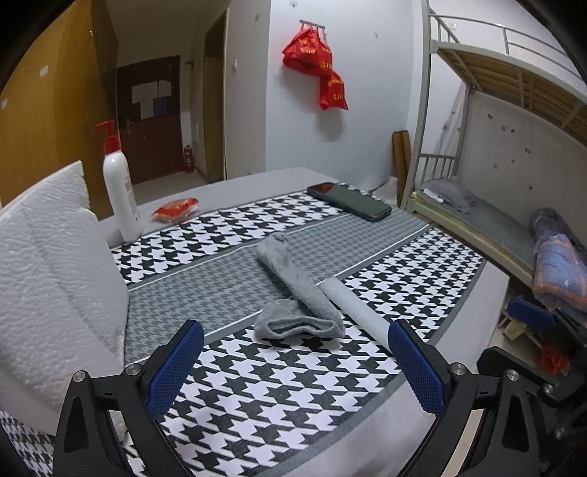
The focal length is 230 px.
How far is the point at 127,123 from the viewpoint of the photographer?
7.446ft

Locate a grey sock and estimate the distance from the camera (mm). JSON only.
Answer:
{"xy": [297, 294], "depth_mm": 204}

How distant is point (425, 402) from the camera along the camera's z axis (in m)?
0.062

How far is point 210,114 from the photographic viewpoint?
6.983 ft

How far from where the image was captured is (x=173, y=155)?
3050 millimetres

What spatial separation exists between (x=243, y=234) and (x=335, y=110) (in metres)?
1.498

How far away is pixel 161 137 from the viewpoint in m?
2.755

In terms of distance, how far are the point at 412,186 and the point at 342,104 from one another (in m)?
0.728

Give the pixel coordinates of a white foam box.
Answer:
[48, 294]

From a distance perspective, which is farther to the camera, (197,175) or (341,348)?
(197,175)

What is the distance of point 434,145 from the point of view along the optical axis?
172.7cm

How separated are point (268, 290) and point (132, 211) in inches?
10.01

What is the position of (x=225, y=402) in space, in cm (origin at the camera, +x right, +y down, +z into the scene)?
(-5.2, 10.9, 13.7)

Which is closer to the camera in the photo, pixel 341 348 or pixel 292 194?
pixel 341 348

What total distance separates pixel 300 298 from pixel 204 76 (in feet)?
9.383

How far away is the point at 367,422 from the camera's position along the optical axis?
0.412ft

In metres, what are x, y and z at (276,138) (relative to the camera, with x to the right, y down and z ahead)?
(-0.116, -0.724, 1.269)

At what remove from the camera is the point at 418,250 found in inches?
11.98

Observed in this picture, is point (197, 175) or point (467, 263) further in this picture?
point (197, 175)
